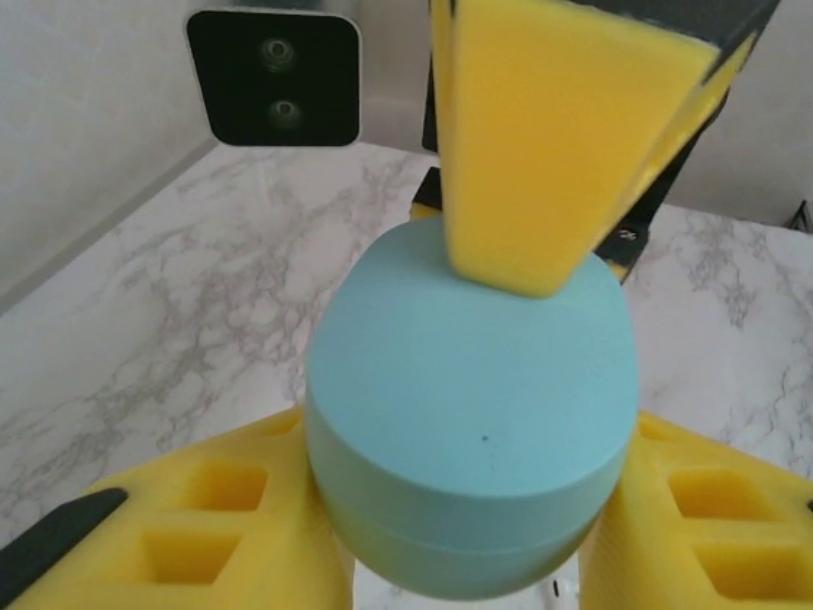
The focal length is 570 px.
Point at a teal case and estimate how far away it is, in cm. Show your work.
Location: (471, 422)
Endpoints: (307, 374), (625, 455)
Span in pixels = sqrt((625 - 307)^2 + (455 - 374)^2) = 328 px
Real span ≈ 3.6 cm
Distance = focal length * real span / span in pixels = 570 * 3.6 / 328 = 6.3 cm
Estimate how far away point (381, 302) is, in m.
0.071
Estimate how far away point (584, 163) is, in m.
0.060
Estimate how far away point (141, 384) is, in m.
0.424
